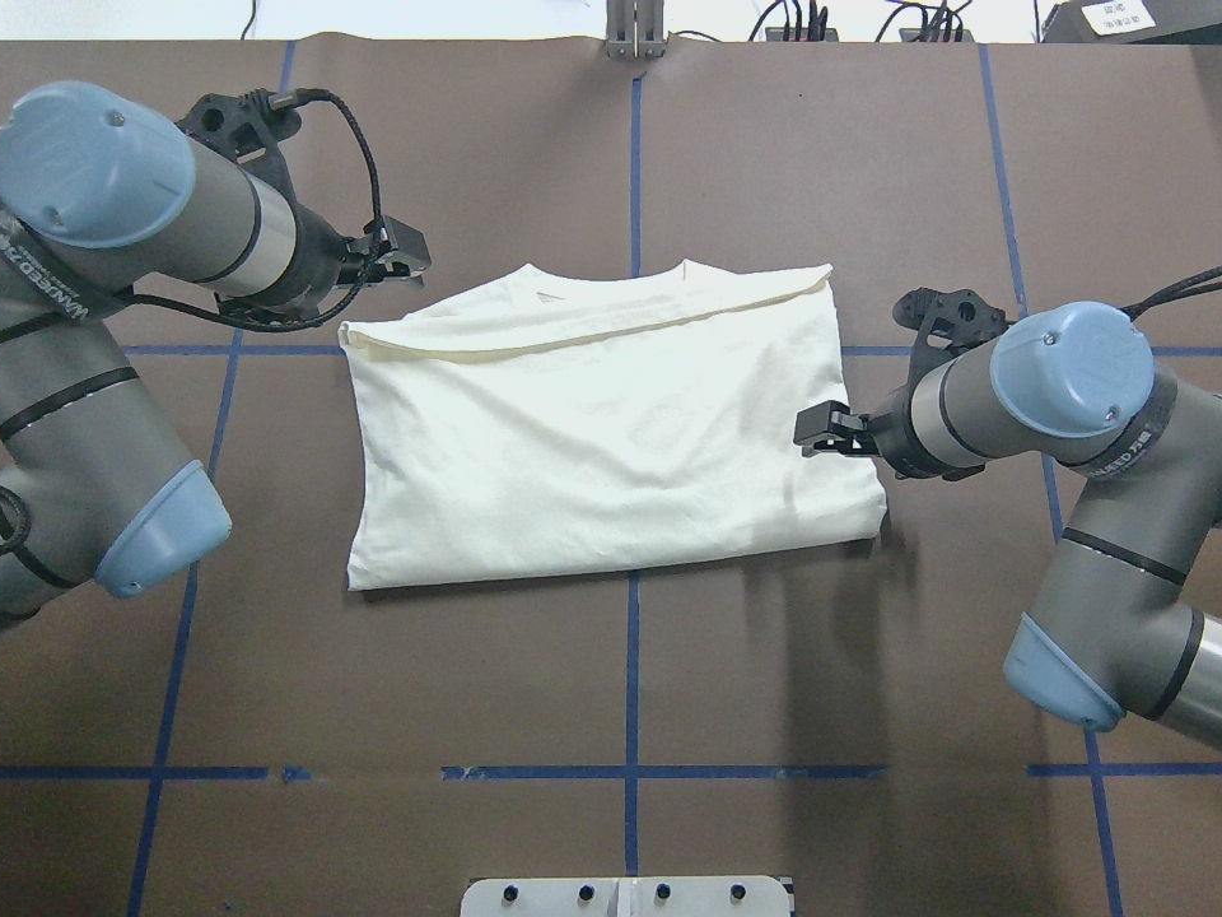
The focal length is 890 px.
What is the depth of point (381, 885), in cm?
72.5
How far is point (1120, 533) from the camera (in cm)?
54.1
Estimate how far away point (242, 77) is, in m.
1.022
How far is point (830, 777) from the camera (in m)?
0.758
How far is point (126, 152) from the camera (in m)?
0.413
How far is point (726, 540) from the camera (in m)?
0.811
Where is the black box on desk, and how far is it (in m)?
(1067, 22), 1.123 m
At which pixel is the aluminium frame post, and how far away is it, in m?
(634, 28), 0.991 m
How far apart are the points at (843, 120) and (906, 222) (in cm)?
14.8
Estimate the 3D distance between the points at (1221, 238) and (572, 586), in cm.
78.1
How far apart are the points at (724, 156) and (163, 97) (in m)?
0.636
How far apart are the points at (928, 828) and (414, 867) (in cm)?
42.7
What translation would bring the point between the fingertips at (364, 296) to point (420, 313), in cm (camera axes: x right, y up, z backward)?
0.1, 1.3, -17.0
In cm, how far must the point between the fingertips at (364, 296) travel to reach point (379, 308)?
18.7
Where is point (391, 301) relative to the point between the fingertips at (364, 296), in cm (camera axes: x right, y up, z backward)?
-3.4, 2.9, -18.7
